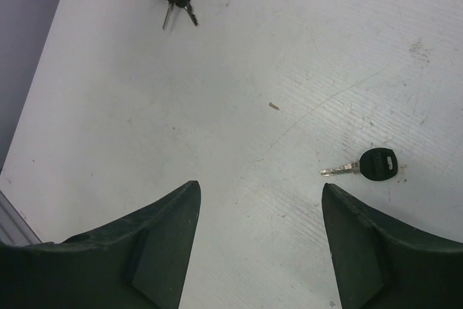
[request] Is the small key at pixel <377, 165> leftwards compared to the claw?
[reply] no
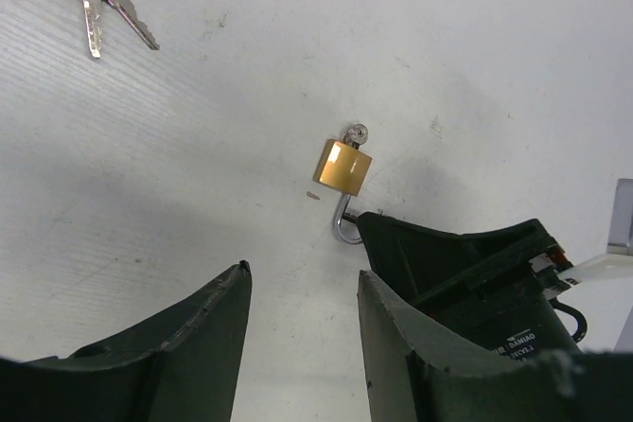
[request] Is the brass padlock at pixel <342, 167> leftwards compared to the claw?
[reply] no
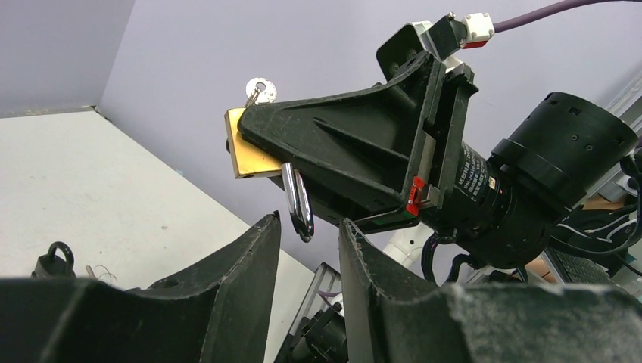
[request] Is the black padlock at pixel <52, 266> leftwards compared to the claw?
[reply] yes
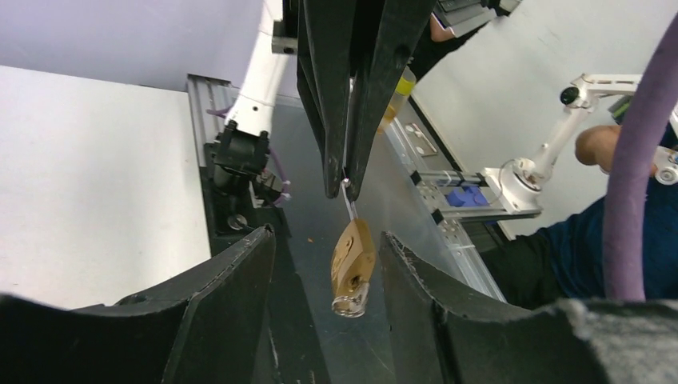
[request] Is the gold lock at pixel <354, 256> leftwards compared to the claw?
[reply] no
